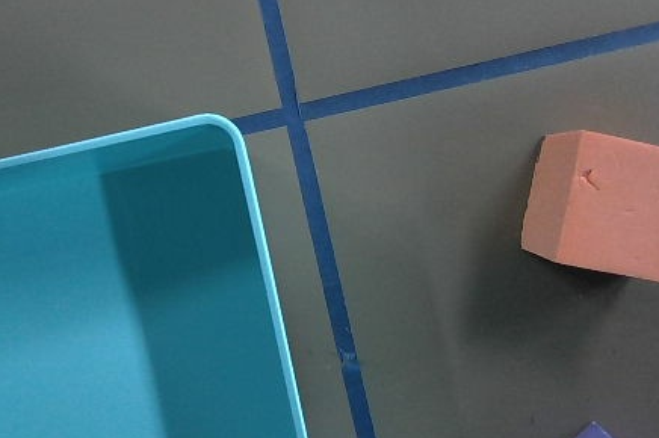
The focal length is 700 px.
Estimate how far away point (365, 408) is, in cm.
37.6
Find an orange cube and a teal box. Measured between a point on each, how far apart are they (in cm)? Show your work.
Orange cube: at (618, 209), depth ≈ 31.2 cm
Teal box: at (30, 334), depth ≈ 37.9 cm
Gap in the image plane ≈ 29.4 cm
Depth gap = 37.9 - 31.2 = 6.7 cm
Distance = √(gap in the image plane² + depth gap²) = √(29.4² + 6.7²) = 30.2 cm
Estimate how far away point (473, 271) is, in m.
0.373
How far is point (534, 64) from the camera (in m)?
0.369
